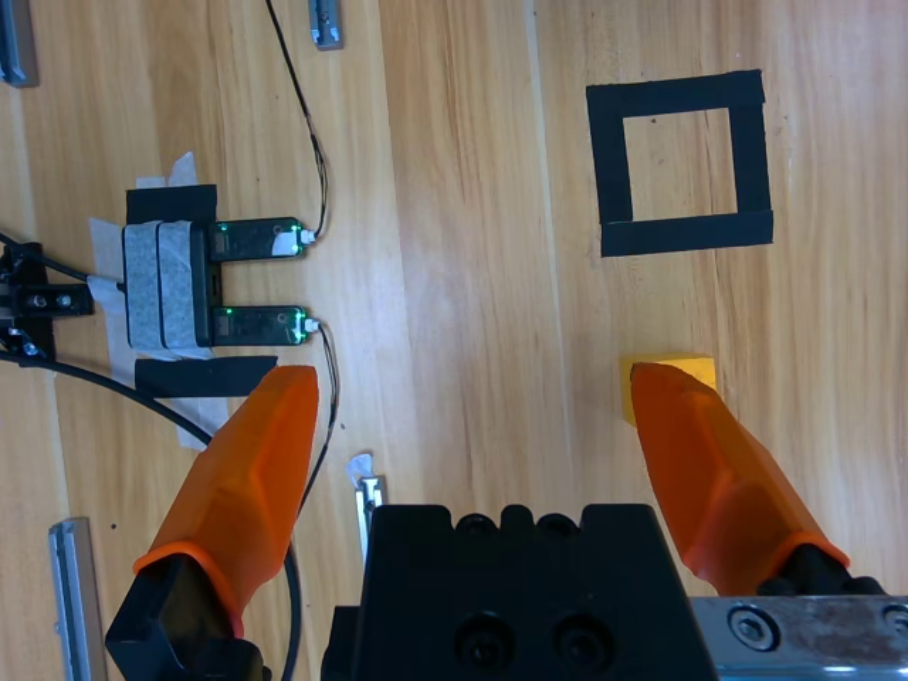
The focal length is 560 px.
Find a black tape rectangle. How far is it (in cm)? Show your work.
Pixel: (222, 376)
Opposite edges: (206, 361), (206, 397)
Apparent size = 397 − 361 = 36 px
Physical size ≈ 2.2 cm
Distance from the camera = focal length × physical size ÷ apparent size = 560 × 2.2 ÷ 36 = 34.2 cm
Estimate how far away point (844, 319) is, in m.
0.329
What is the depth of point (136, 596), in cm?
7.9
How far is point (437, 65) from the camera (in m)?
0.330
